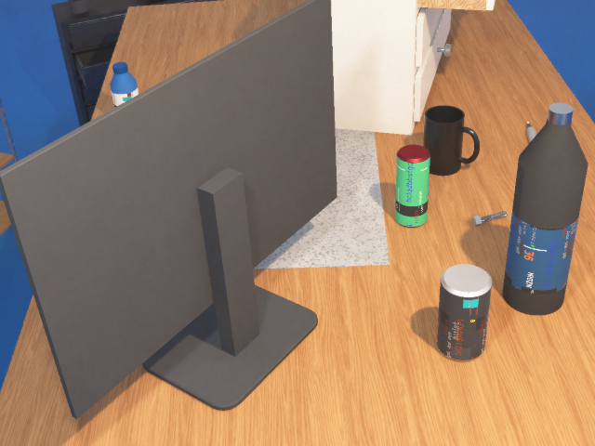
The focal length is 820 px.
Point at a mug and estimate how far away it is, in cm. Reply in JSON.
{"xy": [447, 139], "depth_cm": 144.6}
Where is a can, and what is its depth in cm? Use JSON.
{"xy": [412, 185], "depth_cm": 131.2}
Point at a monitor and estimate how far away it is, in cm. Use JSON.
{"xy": [178, 218], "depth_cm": 97.4}
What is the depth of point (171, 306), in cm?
101.7
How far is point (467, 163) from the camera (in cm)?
147.4
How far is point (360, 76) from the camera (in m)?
1.571
